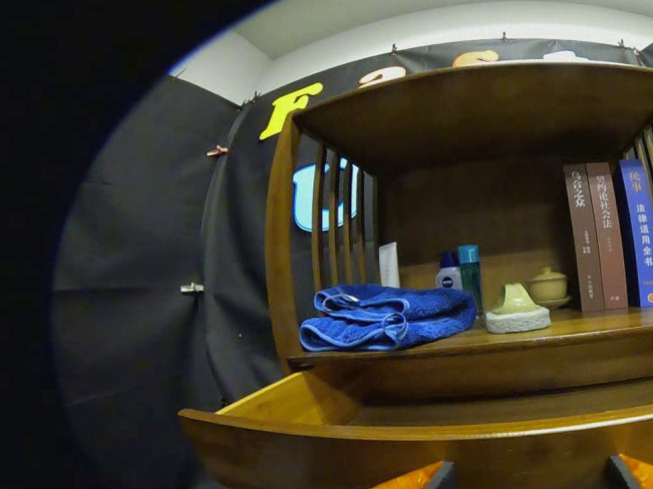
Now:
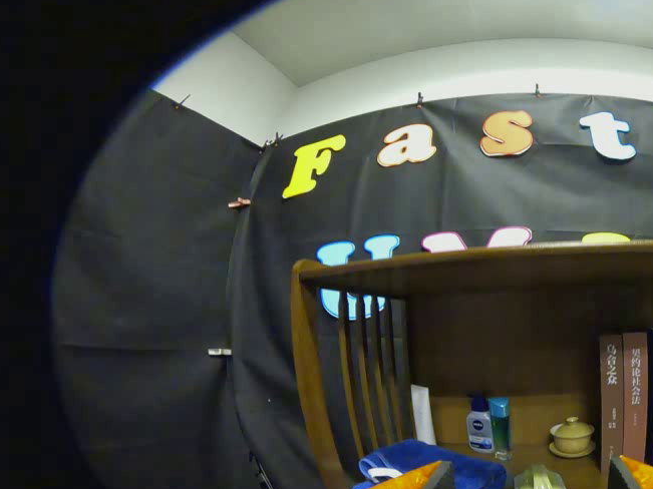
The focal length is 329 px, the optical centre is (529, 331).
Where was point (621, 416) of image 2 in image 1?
[594, 240]
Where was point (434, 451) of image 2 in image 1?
[398, 291]
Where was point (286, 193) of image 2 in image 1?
[263, 135]
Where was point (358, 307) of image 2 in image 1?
[334, 159]
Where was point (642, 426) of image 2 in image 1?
[618, 252]
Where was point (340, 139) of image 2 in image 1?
[317, 86]
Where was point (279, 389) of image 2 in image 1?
[250, 321]
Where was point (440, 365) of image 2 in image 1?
[409, 233]
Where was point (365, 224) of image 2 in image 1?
hidden
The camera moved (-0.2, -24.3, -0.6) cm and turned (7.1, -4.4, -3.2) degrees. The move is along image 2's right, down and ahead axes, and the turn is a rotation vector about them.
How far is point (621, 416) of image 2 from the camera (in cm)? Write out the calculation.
Same point in image 1: (594, 240)
Lens distortion: too large to triangulate
Estimated depth: about 48.4 cm
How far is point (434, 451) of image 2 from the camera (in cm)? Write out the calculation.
Same point in image 1: (398, 291)
Lens distortion: too large to triangulate
Estimated depth: about 47.5 cm
